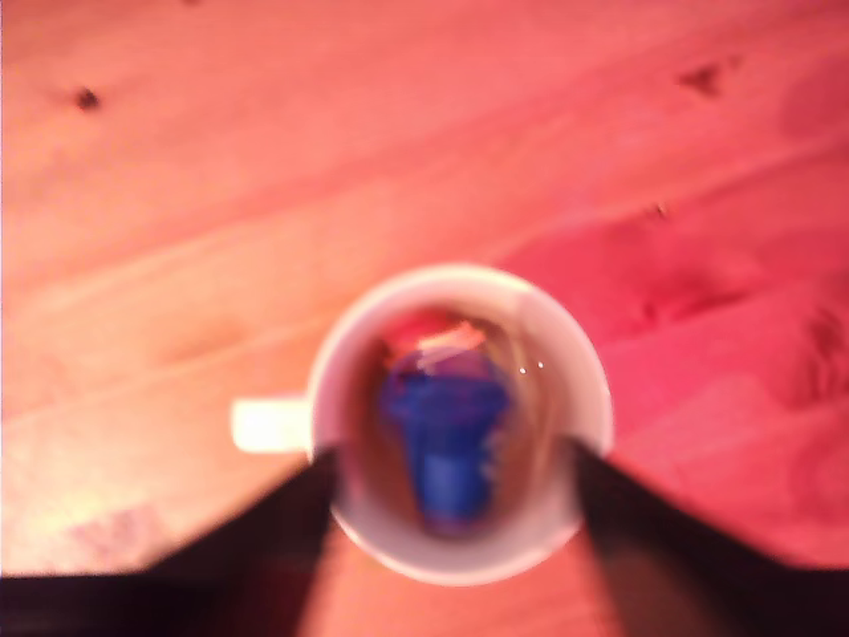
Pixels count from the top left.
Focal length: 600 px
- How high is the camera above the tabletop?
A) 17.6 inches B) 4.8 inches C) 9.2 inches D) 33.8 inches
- C
